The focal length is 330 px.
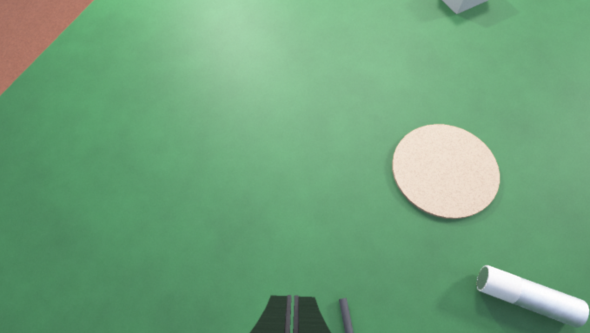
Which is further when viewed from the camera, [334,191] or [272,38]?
[272,38]

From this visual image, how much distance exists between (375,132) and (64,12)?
1773 mm

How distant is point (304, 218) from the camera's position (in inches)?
11.80

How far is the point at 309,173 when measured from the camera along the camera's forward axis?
0.32 m

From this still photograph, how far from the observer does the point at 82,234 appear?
0.31 m

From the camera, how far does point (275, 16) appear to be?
0.41m

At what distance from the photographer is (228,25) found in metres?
0.41

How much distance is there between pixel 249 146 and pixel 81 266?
0.18 m

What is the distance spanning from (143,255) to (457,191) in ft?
0.94

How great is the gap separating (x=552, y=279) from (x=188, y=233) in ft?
1.02

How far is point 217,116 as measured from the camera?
0.35 m

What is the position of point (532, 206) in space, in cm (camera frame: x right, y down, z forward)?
(21.1, 3.6, 29.1)

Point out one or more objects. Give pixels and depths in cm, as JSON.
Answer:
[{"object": "coaster", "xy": [446, 171], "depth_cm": 30.7}, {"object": "battery", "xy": [533, 297], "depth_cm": 24.1}]

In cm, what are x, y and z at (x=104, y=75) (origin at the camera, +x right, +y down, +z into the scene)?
(-21.9, -10.6, 38.9)

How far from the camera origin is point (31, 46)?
4.772 feet

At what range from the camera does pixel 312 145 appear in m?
0.33
